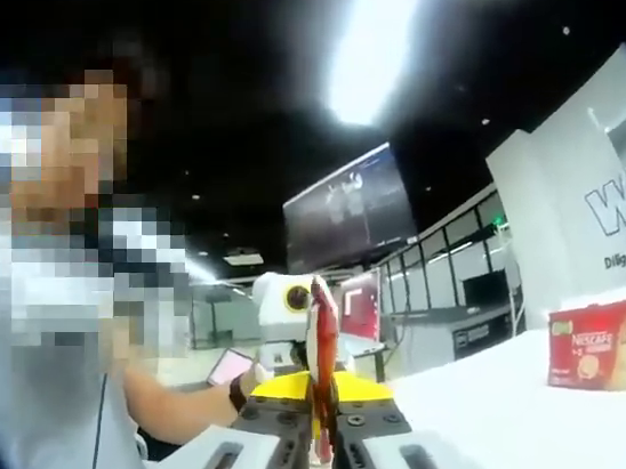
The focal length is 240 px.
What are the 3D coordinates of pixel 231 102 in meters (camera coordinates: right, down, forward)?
(-0.679, -1.120, 1.723)

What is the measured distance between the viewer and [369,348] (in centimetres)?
65.0

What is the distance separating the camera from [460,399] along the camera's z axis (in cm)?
37.6

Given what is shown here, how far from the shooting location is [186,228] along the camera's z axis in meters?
3.493

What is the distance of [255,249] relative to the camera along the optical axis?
4.535 metres

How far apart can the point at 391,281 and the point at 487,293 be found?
2.631m

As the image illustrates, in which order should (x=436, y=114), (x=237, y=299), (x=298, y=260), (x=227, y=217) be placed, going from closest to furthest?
(x=298, y=260) < (x=436, y=114) < (x=227, y=217) < (x=237, y=299)

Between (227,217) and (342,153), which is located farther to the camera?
(227,217)

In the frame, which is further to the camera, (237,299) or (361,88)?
(237,299)

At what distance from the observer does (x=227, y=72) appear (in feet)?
4.765

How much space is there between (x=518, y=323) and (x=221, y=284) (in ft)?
15.976

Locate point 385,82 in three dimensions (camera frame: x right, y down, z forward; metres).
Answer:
(0.547, -1.210, 1.567)

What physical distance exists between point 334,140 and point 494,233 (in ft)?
9.221

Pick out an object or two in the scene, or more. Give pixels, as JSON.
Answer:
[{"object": "pouch", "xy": [321, 341]}]

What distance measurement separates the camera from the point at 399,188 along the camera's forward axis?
70.9cm

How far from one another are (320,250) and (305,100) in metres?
1.478

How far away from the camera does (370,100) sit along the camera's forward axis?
1713 millimetres

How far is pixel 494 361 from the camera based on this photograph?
549mm
